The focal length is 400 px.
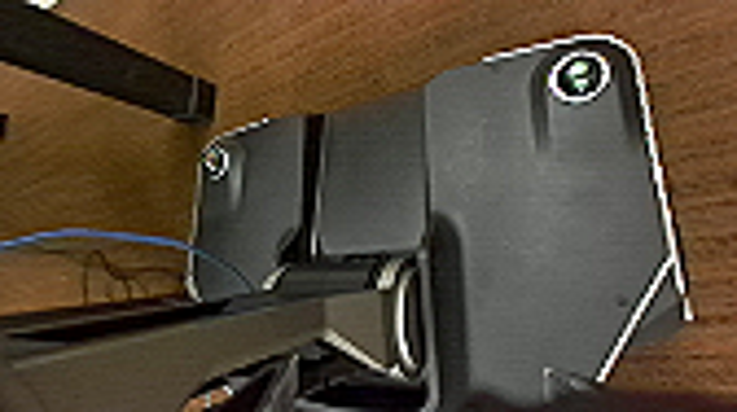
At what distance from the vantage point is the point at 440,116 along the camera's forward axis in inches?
19.35

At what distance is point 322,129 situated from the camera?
63.1 centimetres

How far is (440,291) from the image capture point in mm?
439

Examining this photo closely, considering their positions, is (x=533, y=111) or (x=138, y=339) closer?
(x=138, y=339)

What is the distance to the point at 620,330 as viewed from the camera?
1.208 feet

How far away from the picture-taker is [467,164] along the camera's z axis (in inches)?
18.22

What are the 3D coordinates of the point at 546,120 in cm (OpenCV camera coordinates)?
(19.5, -9.3, 43.3)

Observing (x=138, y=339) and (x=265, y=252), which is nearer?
(x=138, y=339)

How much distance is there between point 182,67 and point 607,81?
955 mm

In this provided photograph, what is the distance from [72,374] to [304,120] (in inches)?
19.16

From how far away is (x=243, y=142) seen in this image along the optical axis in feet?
2.160

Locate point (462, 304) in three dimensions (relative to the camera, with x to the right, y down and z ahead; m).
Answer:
(0.103, 0.107, 0.430)

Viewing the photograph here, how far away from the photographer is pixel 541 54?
443 millimetres

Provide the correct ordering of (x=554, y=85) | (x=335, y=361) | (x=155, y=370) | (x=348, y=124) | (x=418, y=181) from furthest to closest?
1. (x=348, y=124)
2. (x=418, y=181)
3. (x=554, y=85)
4. (x=335, y=361)
5. (x=155, y=370)

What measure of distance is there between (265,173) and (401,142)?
0.719 feet

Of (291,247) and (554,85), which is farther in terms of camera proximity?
(291,247)

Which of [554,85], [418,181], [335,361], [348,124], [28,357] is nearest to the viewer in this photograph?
[28,357]

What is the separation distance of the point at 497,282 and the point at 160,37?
101.6 cm

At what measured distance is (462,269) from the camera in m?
0.438

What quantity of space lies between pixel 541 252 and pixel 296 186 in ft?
1.124

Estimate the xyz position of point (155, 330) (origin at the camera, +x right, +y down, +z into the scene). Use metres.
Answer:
(-0.106, 0.063, 0.199)

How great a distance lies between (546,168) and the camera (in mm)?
426

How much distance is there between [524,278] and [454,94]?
23.4cm
